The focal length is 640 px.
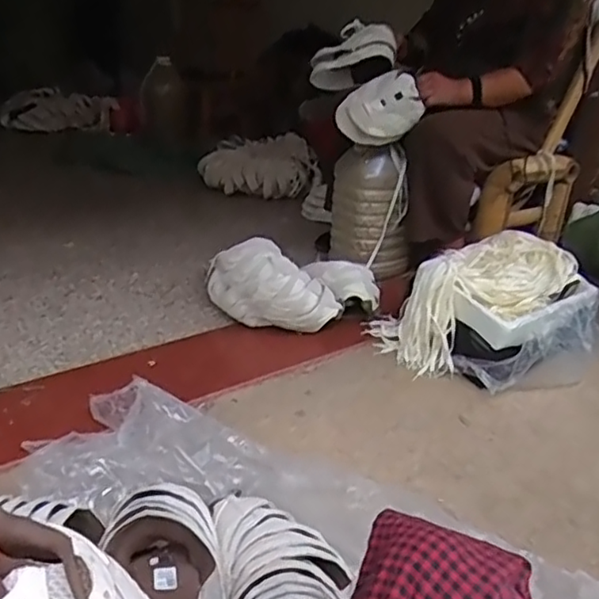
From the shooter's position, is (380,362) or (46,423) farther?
(380,362)

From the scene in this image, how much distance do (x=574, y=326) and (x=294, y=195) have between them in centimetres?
111.4

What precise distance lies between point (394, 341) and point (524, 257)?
0.368m

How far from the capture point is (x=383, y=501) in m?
0.963

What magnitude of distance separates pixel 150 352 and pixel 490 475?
682mm

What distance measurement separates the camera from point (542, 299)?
1.384 m

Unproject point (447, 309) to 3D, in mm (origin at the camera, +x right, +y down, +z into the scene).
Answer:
(305, 20, 1316)

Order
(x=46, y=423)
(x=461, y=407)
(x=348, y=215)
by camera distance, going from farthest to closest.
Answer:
(x=348, y=215), (x=461, y=407), (x=46, y=423)

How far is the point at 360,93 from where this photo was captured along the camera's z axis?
1427 mm

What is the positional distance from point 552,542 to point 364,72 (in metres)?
1.130

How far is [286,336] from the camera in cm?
138.3

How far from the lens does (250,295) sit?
133.3 centimetres

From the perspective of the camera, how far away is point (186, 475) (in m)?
0.940

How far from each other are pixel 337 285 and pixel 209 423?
50.3 centimetres

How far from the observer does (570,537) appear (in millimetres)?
1066

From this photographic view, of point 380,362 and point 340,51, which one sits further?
point 340,51

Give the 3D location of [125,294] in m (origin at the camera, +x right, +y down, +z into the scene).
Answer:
(-0.411, -0.012, 1.506)

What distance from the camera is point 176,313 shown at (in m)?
1.458

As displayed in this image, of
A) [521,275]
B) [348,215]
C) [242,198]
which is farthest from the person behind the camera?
[242,198]

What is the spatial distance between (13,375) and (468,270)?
0.941 meters

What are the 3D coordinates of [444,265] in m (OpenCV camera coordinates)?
(0.302, -0.072, 1.328)

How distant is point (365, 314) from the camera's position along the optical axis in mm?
1429

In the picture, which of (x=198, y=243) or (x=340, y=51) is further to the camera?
(x=198, y=243)
